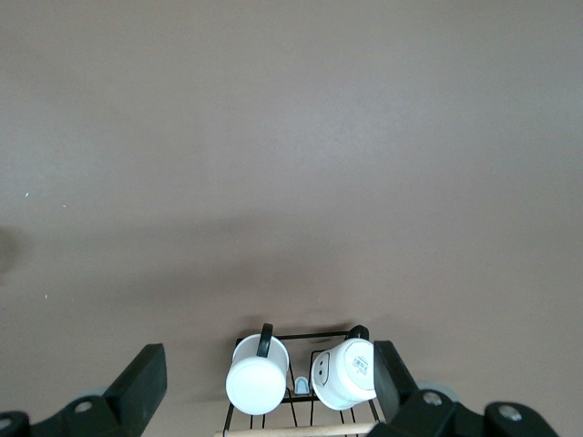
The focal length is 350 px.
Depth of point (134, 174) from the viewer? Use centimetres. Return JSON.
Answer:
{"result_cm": 60.4}
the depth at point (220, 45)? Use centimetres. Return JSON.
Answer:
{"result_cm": 57.2}
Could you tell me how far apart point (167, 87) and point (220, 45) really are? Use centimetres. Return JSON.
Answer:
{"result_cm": 11.2}
